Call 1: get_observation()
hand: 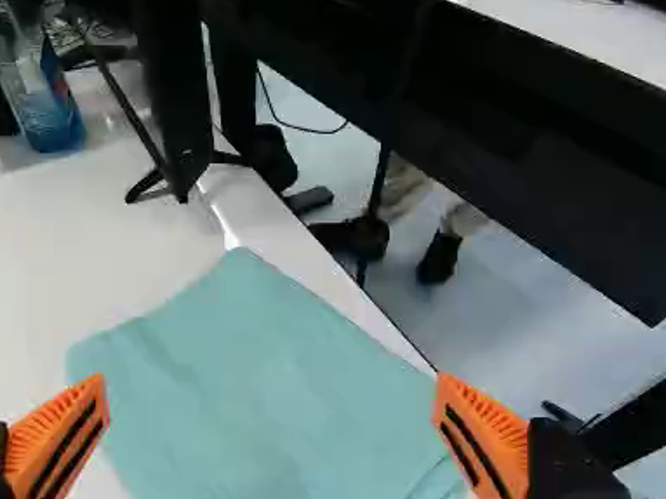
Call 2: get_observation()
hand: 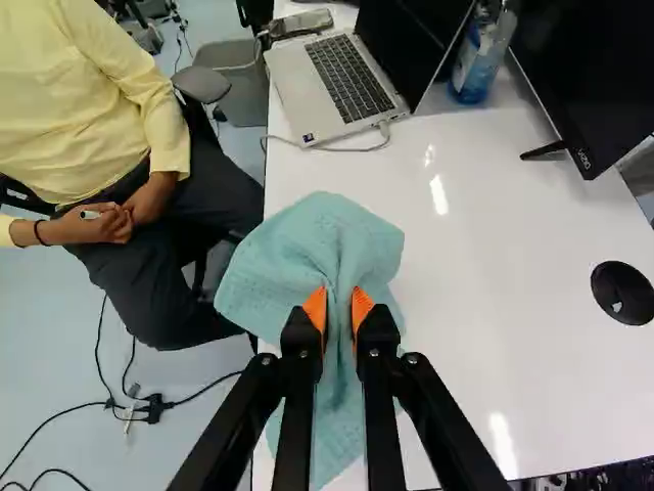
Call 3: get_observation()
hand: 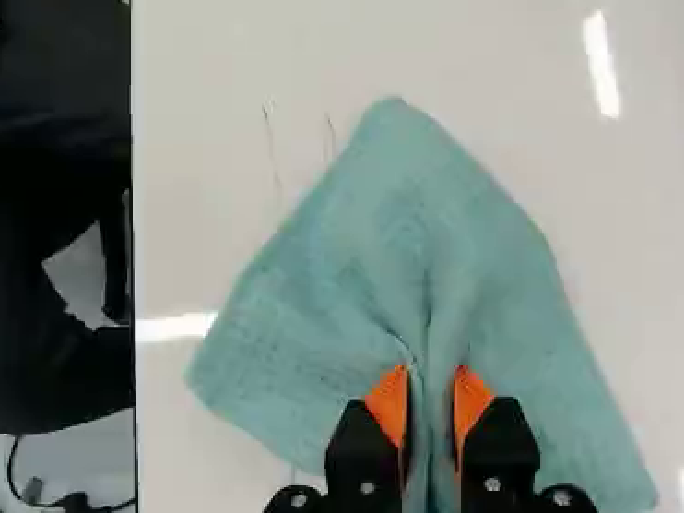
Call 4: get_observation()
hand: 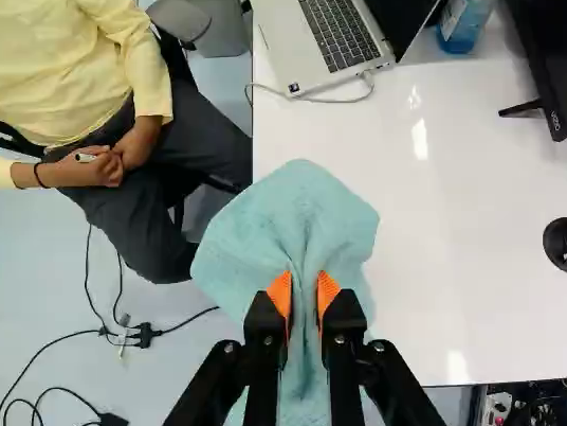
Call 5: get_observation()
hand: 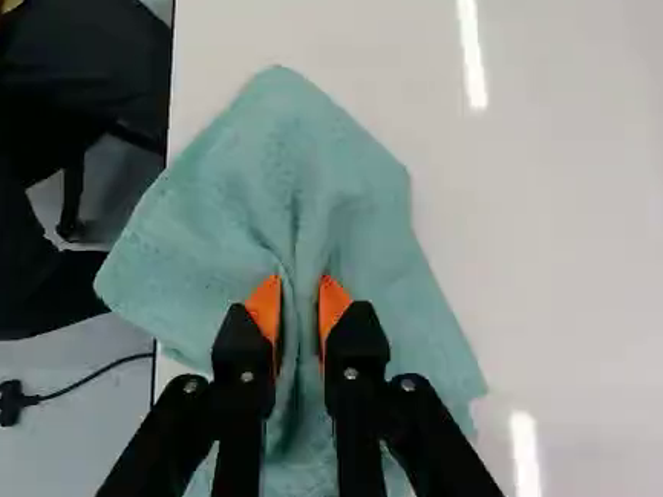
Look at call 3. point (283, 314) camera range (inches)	8.6
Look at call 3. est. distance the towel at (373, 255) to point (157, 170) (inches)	5.7
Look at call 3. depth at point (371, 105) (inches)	10.3
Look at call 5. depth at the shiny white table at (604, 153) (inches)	9.5
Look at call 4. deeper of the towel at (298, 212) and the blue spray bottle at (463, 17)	blue spray bottle
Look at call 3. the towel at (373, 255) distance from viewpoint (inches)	8.3
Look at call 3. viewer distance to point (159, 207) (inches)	10.9
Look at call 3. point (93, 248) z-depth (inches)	48.9
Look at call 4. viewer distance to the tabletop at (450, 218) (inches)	15.3
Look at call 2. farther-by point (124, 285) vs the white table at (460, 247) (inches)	8.1
